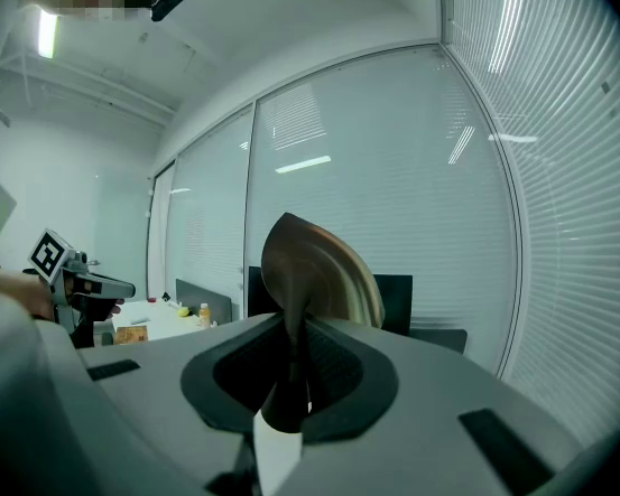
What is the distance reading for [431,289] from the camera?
551 millimetres

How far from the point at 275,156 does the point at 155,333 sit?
1301 millimetres

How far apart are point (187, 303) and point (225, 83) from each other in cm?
222.6

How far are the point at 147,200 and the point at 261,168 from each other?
7.910ft

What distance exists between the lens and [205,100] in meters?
1.345

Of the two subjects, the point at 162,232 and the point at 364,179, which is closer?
the point at 364,179

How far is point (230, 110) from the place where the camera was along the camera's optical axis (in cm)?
107.2

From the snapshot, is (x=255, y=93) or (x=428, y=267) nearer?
(x=428, y=267)

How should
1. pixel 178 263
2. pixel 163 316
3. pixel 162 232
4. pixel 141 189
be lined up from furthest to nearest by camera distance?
pixel 141 189
pixel 162 232
pixel 178 263
pixel 163 316

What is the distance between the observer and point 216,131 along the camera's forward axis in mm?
1169

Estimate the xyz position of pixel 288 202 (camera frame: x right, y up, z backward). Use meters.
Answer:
(-0.104, 0.228, -0.815)

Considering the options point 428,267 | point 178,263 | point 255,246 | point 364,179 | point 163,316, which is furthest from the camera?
point 178,263

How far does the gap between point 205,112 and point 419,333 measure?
241.5cm

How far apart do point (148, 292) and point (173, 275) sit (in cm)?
117.6

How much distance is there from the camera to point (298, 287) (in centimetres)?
11.1

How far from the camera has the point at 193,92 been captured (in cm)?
159.6

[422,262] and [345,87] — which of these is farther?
[345,87]

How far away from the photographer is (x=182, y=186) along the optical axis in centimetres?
136.7

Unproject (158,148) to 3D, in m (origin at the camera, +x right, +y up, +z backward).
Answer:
(-2.509, 1.631, -1.912)

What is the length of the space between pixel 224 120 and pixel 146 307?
1.766m

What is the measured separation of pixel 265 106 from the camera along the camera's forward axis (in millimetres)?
929

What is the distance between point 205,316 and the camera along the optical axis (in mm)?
883

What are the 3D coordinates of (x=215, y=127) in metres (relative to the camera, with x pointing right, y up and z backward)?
(-0.833, 1.079, -1.165)
